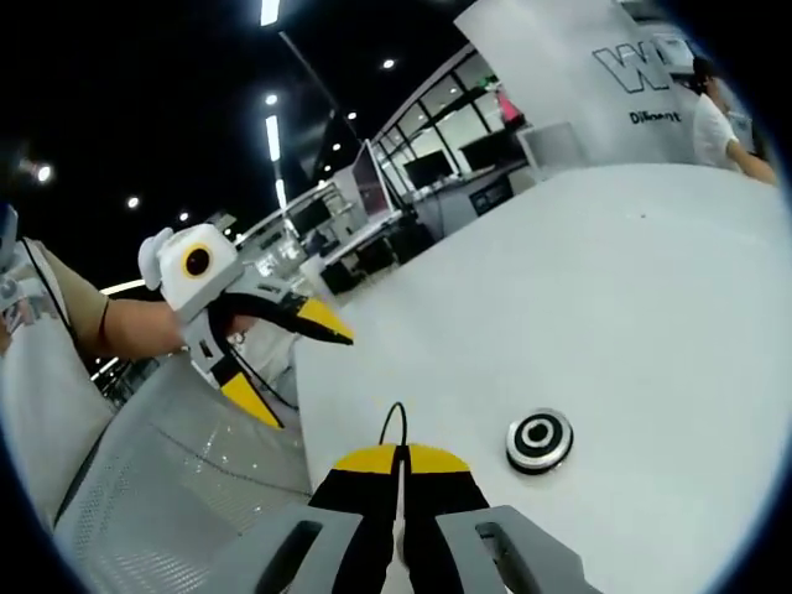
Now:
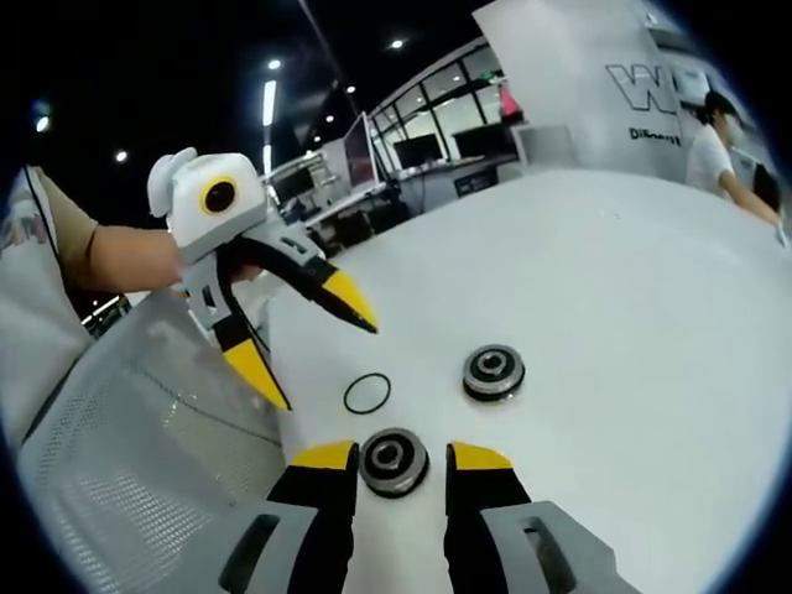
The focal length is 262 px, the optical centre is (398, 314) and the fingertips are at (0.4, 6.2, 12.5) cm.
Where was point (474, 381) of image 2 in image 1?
[520, 457]
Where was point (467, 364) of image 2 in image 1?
[508, 435]
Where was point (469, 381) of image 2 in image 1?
[514, 457]
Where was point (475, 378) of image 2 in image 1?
[521, 453]
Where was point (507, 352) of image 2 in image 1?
[553, 416]
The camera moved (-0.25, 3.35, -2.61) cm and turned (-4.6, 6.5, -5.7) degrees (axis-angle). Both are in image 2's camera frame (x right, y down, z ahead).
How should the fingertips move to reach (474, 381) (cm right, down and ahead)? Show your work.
Match in image 1: (520, 457)
Lens distortion: too large to triangulate
Depth ≈ 16.2 cm
Right of the camera ≈ 4.9 cm
Down from the camera ≈ 4.4 cm
Offset = (right, down, depth) - fingertips = (4.9, 4.4, 16.2) - (0.4, 6.2, 12.5) = (4.5, -1.8, 3.7) cm
If I closed now, would that point be between the fingertips? no
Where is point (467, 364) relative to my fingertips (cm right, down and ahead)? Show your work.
Match in image 1: (508, 435)
Lens distortion: too large to triangulate
Depth ≈ 17.7 cm
Right of the camera ≈ 4.8 cm
Down from the camera ≈ 3.5 cm
Offset = (right, down, depth) - fingertips = (4.8, 3.5, 17.7) - (0.4, 6.2, 12.5) = (4.4, -2.7, 5.2) cm
If I closed now, would that point be between the fingertips? no
